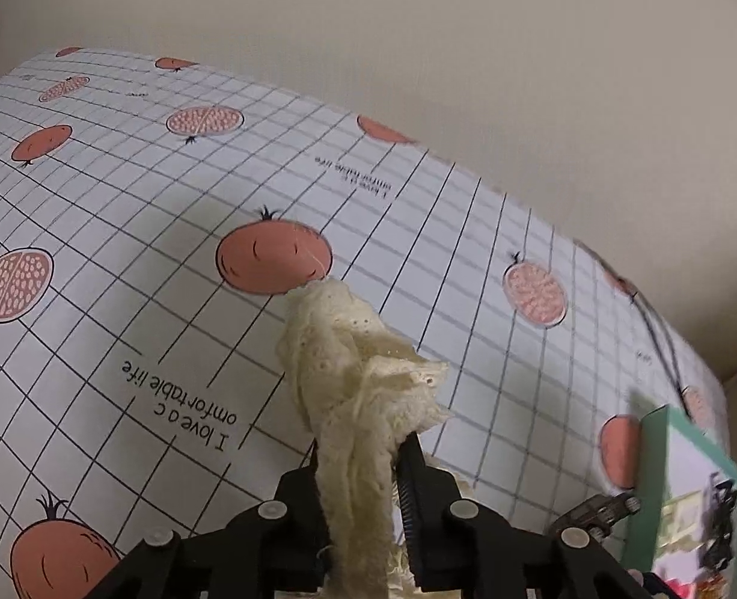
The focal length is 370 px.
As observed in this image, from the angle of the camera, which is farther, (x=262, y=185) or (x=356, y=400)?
(x=262, y=185)

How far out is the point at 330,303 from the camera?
0.120m

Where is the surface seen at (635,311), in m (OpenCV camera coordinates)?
(0.284, 0.003, 0.321)

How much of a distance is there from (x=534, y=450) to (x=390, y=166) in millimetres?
250

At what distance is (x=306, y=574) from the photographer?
55 mm

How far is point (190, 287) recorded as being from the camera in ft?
0.629

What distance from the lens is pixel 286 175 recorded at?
0.267m

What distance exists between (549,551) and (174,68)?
52.0cm

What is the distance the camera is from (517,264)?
28.7 centimetres

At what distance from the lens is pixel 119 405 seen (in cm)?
14.4

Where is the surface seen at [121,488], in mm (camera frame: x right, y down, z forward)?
(-113, 81, 123)

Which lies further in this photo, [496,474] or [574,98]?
[574,98]

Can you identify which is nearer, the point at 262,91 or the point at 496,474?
the point at 496,474

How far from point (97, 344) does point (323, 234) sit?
0.155 metres

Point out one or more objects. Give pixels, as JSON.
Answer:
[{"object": "cream lace cloth", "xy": [358, 354]}]

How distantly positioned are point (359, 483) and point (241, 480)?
9.3cm

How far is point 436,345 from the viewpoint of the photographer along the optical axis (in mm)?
217

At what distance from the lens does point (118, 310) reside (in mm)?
171
